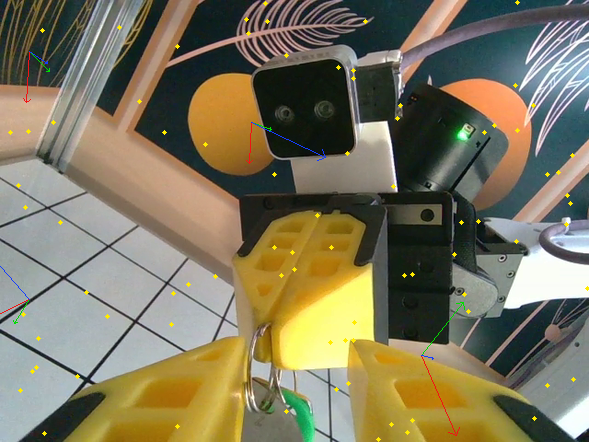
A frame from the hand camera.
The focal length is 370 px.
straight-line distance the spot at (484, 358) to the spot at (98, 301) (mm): 737
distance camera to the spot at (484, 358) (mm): 757
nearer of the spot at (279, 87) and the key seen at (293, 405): key seen at (293, 405)
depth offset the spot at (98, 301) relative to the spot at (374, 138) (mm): 273
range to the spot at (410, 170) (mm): 222
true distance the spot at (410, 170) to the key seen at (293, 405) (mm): 160
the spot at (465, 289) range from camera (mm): 231
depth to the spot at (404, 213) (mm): 167
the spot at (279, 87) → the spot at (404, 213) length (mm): 79
